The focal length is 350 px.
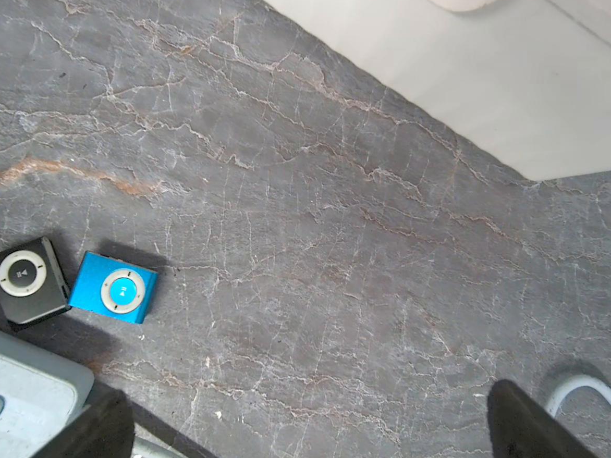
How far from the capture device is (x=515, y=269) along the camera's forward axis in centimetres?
25.7

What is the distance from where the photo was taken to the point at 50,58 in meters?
0.20

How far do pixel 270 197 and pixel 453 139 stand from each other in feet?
0.45

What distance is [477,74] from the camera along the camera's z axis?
178 mm

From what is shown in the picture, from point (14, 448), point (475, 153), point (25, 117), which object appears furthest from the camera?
point (475, 153)

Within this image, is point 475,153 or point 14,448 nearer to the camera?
point 14,448

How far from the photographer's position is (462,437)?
0.798 feet

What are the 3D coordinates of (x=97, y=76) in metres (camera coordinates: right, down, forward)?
(-0.125, -0.086, 0.208)

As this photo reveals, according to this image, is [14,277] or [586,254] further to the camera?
[586,254]

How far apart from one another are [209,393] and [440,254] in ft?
0.57

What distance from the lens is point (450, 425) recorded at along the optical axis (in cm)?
24.2

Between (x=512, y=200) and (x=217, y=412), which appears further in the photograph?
(x=512, y=200)

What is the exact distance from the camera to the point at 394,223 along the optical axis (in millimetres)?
241

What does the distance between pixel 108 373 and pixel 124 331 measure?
0.93 inches

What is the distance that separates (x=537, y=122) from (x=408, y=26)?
87 millimetres

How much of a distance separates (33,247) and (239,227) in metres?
0.11

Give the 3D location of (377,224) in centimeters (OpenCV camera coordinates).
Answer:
(4.9, -0.3, 23.8)

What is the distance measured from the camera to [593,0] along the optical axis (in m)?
0.12

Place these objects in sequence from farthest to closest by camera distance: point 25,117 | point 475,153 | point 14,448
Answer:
point 475,153
point 25,117
point 14,448

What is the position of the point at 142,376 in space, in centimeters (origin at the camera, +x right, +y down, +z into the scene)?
(-9.5, 8.0, 20.6)

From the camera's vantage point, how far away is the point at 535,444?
78mm

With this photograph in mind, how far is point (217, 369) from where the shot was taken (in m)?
0.21

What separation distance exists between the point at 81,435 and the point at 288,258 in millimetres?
155
